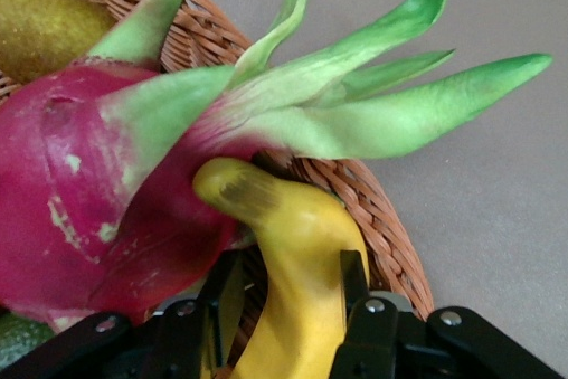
Is the dragon fruit @ x=58, y=193 less than 0.04m from the gripper's fingertips? True or false?
False
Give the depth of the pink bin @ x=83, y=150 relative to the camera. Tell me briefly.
This photo doesn't show any pink bin.
Q: fingertip offset to the yellow banana @ x=294, y=262 in gripper frame? Answer in a sentence.
The arm brings its fingertips to the yellow banana @ x=294, y=262 by translating the gripper 0.002m right, 0.020m up and 0.015m back.
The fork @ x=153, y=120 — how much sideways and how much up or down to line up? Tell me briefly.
I don't see any fork in this image.
